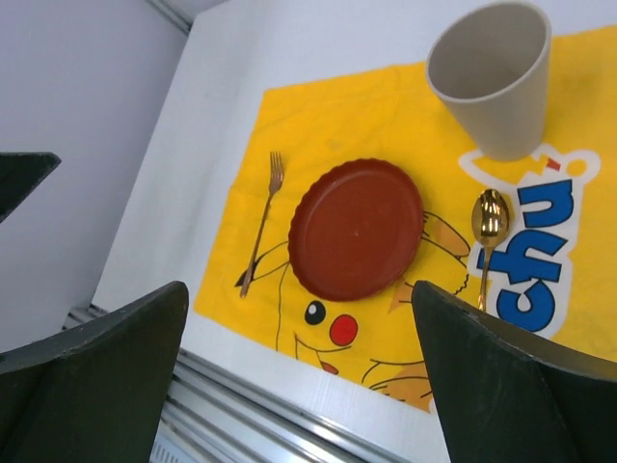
The point at (394, 225) sits 417 millimetres from the camera.
Between the point at (451, 204) and the point at (123, 202), the greater distance from the camera belongs to the point at (123, 202).
Of the point at (360, 376) and the point at (150, 224), the one farther from the camera is the point at (150, 224).
The depth of the point at (338, 168) is 472 millimetres.
The point at (74, 298) has a depth from the camera of 820 millimetres.
The point at (394, 225) lies at a distance from the point at (338, 168) of about 107 millimetres.
The segment joining the point at (360, 376) and the point at (123, 202) has a length of 722 millimetres.
